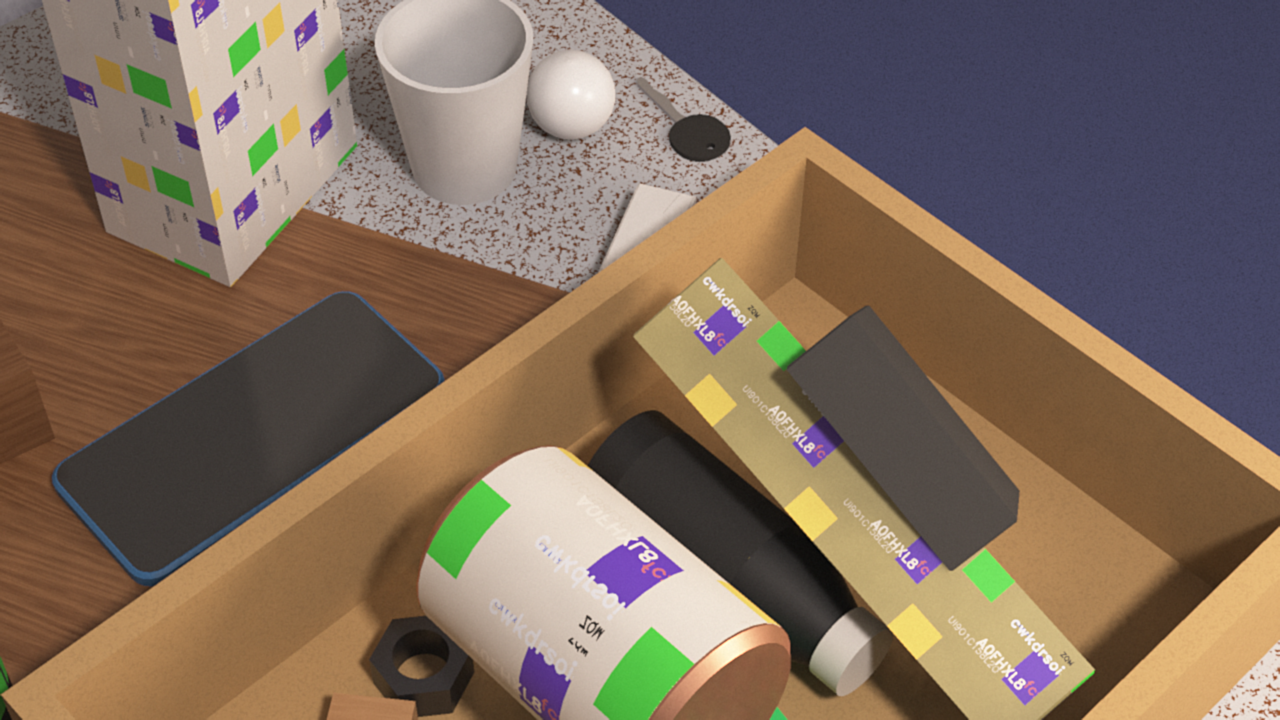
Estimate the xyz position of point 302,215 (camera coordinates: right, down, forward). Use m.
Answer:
(-0.148, -0.063, 0.914)

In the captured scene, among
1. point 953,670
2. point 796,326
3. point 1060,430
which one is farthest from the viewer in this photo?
point 796,326

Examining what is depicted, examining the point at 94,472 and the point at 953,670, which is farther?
the point at 94,472

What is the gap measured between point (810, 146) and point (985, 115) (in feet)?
3.92

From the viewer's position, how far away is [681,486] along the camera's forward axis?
76.1cm

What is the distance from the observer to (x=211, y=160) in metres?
0.83

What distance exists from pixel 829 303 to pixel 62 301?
1.062 feet

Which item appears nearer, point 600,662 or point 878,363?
point 600,662

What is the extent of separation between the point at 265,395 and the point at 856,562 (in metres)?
0.26

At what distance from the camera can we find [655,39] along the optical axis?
205.7 centimetres

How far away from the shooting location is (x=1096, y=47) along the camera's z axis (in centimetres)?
205.5

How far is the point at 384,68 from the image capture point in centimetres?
86.4

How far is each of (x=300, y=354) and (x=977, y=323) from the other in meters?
0.27

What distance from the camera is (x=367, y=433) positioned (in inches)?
32.58

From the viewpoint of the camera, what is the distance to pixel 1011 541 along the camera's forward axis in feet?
2.63

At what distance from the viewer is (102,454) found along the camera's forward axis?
82.0 centimetres

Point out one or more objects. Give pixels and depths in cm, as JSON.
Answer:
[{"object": "box", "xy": [908, 437], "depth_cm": 70.3}, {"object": "nut", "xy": [412, 644], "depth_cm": 76.2}]

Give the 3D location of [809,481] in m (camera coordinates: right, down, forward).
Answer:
(0.058, 0.042, 0.719)
